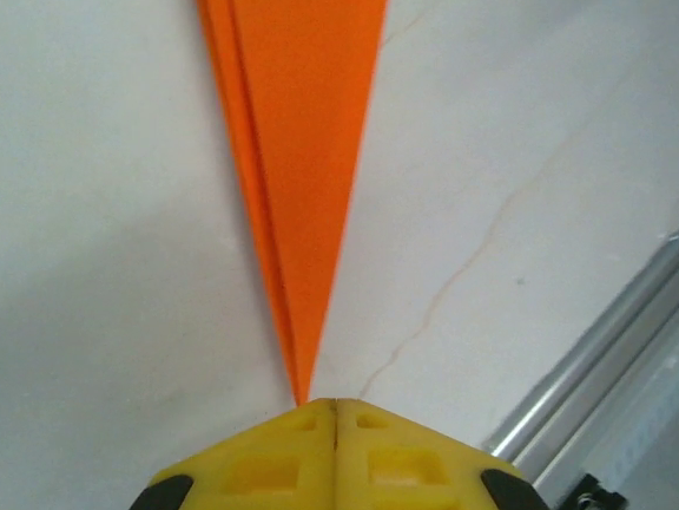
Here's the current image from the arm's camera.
### distance camera the metal rail at (612, 359)
a) 47.1 cm
b) 216.8 cm
c) 21.9 cm
d) 101.0 cm
c

### What's the distance from my viewpoint to the surface at (204, 255)?
a) 9.2 cm
b) 3.9 cm
c) 6.0 cm
a

### Estimate the camera's range to the surface at (403, 471).
a) 7.3 cm
b) 11.6 cm
a

### Of the surface at (0, 74) and the surface at (333, 131), which one is farther from the camera?
a) the surface at (333, 131)
b) the surface at (0, 74)
a

### Can you measure the metal rail at (612, 359) to the surface at (204, 255)?
a) 20.7 cm
b) 11.8 cm
c) 6.7 cm
d) 36.2 cm
a

### how much deeper in the frame is the surface at (291, 358) than the surface at (107, 10)
a) 3.7 cm
b) 2.0 cm
a

